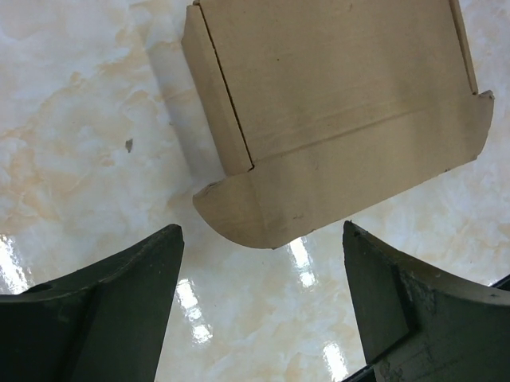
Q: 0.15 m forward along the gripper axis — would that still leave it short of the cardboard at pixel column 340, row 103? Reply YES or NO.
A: NO
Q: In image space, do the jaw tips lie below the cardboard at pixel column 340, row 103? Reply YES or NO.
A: YES
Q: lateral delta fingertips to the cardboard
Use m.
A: 0.046 m right
